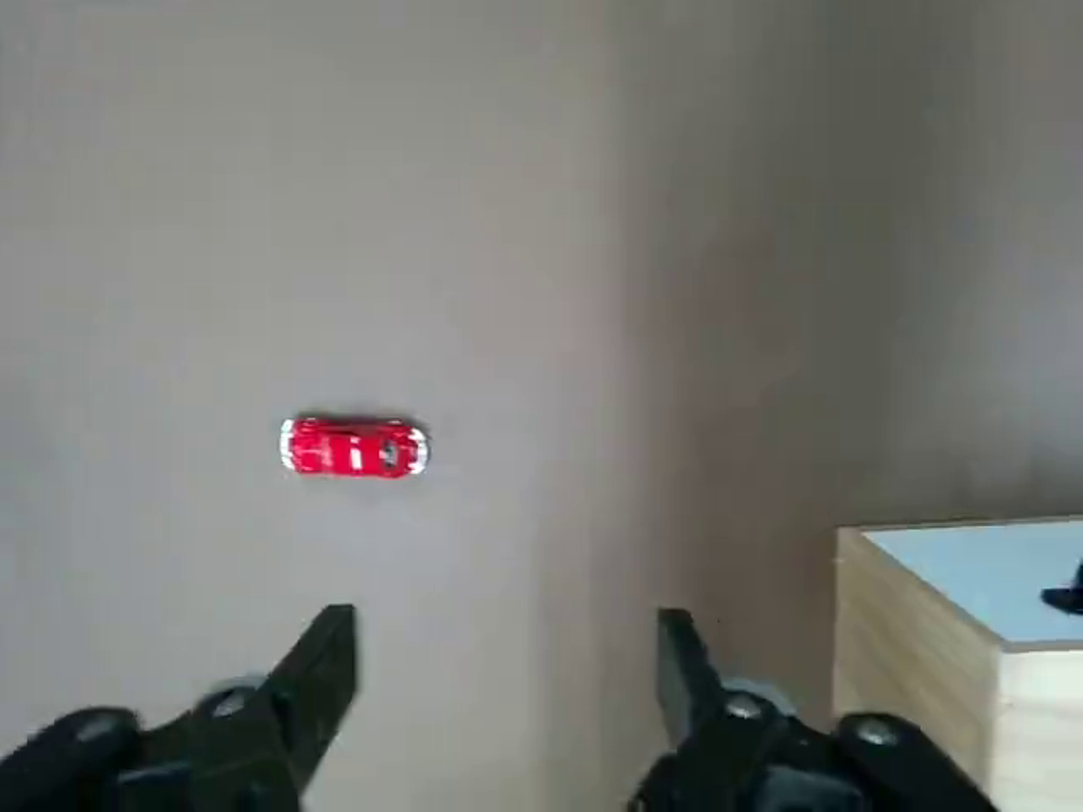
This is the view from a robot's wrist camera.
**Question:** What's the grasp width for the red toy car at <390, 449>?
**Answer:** About 4.4 cm.

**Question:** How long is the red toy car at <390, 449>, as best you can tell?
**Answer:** close to 12.3 cm

